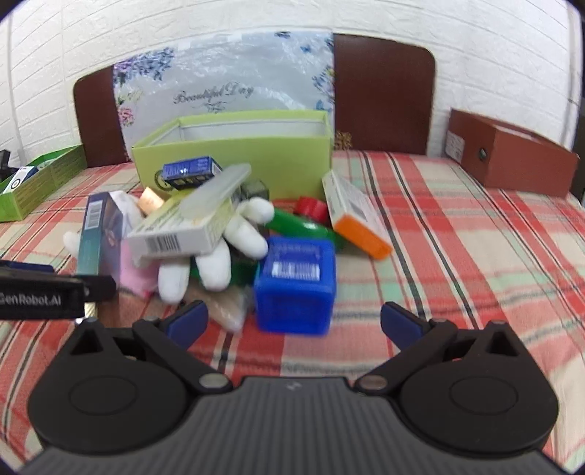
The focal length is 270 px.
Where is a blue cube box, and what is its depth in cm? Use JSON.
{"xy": [296, 285], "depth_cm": 16.7}
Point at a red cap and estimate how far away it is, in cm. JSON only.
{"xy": [312, 209], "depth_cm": 28.1}
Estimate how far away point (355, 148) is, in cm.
52.6
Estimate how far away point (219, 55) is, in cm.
42.8
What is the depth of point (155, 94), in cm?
46.7
